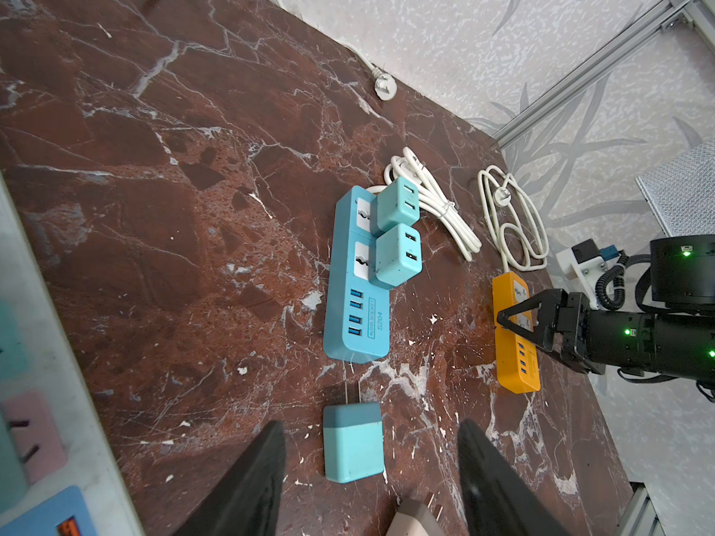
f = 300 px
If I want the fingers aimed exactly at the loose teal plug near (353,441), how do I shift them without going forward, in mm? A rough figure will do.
The move is 13mm left and 116mm down.
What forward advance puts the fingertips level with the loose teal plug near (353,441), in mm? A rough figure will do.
Estimated 79mm.
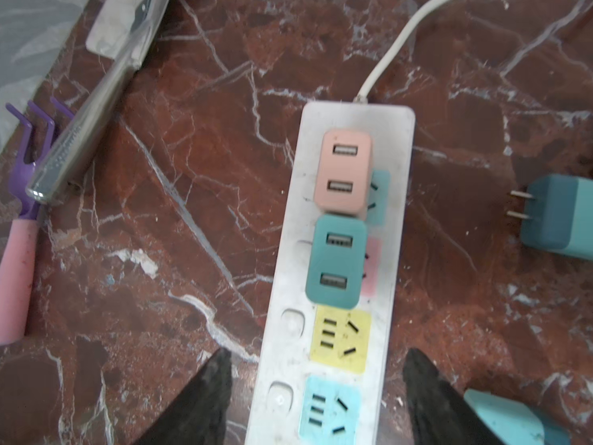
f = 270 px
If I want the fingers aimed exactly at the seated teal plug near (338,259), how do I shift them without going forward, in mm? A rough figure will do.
The move is 10mm right and 9mm up.
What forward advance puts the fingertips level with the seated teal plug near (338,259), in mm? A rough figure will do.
Estimated 43mm.
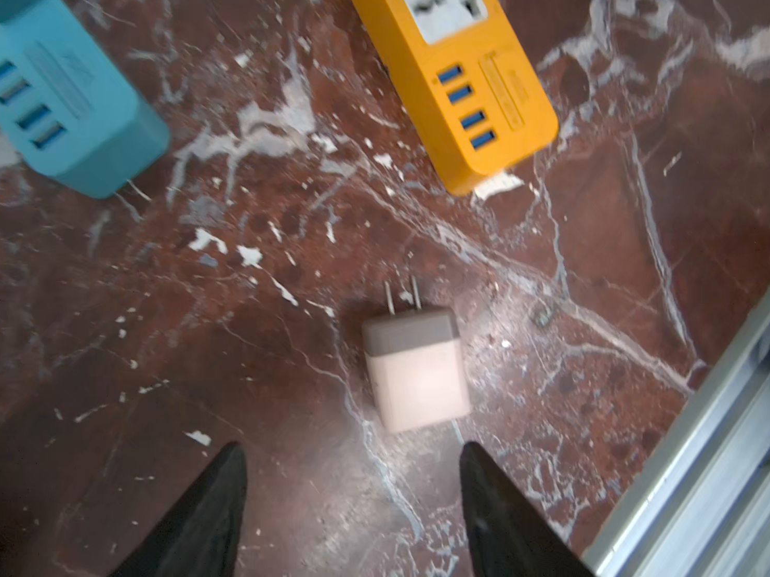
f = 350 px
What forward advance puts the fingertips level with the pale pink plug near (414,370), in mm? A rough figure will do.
Estimated 53mm.
